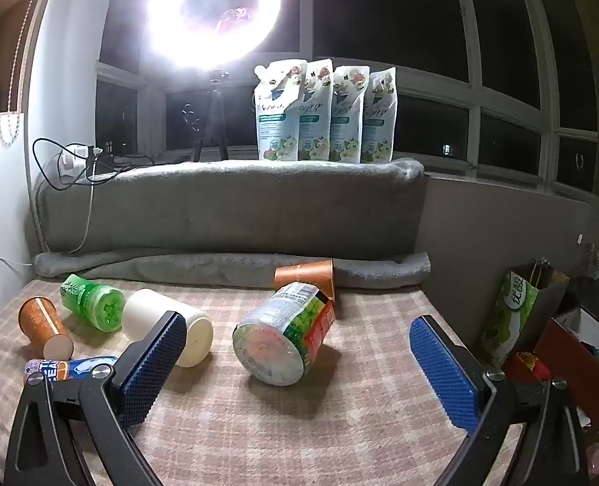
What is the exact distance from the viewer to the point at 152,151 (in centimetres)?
106.3

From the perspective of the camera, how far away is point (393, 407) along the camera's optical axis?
0.716 feet

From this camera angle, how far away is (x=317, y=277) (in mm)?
363

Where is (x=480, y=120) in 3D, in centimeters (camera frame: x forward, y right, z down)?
(105.4, 93.3, -62.4)

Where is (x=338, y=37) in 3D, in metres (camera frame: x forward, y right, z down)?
(0.952, 0.181, -0.921)

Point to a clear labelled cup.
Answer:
(284,337)

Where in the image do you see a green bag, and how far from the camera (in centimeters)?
(519, 312), 44.4 centimeters

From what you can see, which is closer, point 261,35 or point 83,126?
point 261,35

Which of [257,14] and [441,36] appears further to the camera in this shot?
[441,36]

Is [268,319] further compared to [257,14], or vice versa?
[257,14]

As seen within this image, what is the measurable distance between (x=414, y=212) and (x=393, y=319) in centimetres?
19.9

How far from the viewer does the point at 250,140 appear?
115.4 cm

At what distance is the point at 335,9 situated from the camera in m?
0.893

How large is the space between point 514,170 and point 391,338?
1520 millimetres

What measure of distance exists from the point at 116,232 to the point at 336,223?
416mm

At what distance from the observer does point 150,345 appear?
0.259 feet

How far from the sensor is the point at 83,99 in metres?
0.528

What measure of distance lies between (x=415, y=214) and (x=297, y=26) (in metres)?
1.041

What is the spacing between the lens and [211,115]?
0.462 metres
